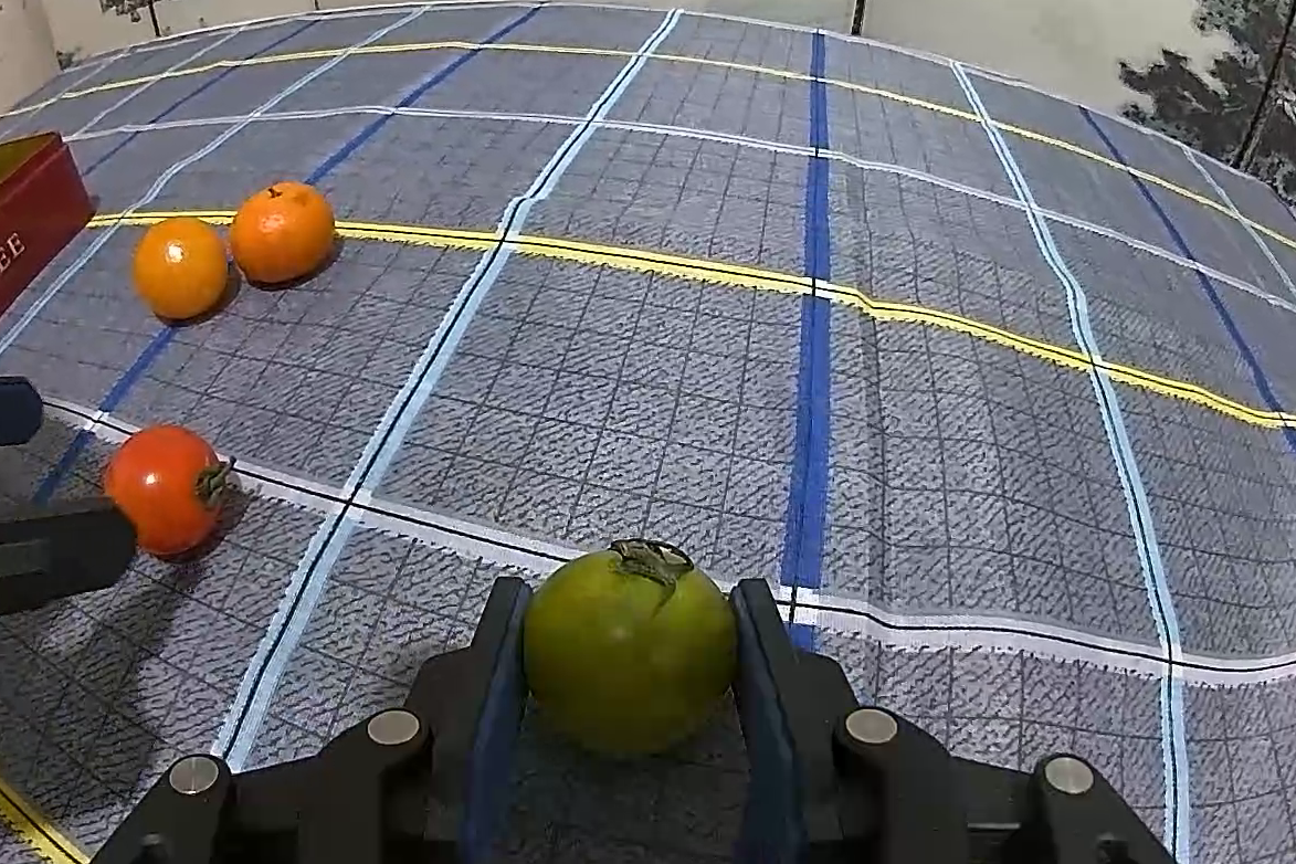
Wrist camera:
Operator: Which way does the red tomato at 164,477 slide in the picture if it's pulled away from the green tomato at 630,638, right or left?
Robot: Left
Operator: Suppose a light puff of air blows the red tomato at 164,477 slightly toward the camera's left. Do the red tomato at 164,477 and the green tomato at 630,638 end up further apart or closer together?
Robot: Further apart
